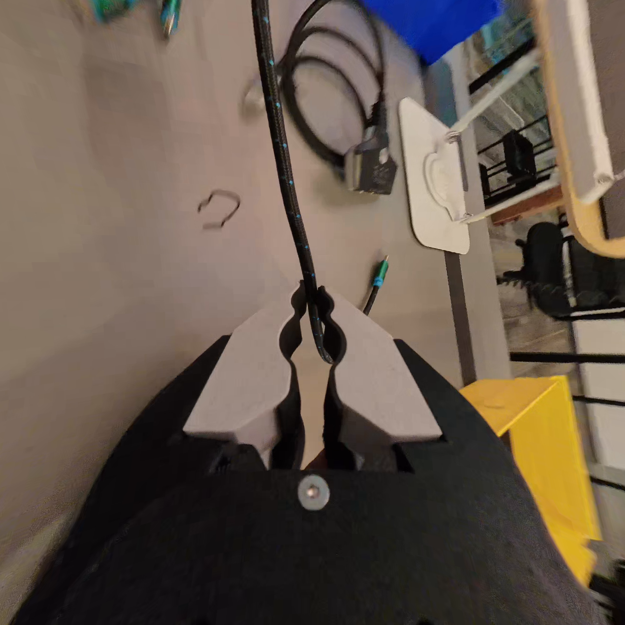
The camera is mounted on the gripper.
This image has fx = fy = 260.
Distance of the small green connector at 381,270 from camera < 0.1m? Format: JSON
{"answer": false}

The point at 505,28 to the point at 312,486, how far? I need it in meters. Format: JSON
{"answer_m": 4.961}

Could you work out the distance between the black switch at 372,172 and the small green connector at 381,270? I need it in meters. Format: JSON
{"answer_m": 0.105}

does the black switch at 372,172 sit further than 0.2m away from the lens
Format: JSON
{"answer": true}

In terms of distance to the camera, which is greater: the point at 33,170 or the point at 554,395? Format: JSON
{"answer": "point at 554,395"}

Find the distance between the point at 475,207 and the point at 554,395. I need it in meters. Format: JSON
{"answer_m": 0.348}

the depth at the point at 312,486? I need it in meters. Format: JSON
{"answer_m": 0.052}

